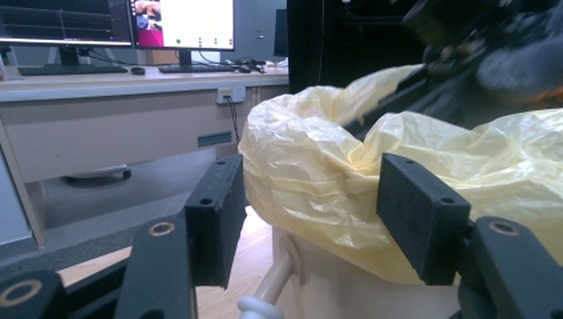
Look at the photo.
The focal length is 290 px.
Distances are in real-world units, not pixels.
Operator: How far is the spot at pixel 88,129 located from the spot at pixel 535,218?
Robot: approx. 152.3 cm
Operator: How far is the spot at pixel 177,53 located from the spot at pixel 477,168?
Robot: approx. 197.1 cm
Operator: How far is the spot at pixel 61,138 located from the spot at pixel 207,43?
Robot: approx. 96.6 cm
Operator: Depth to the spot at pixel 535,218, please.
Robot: approx. 9.3 cm
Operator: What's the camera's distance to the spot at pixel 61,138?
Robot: approx. 123.3 cm
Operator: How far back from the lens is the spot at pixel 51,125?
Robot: approx. 119.3 cm
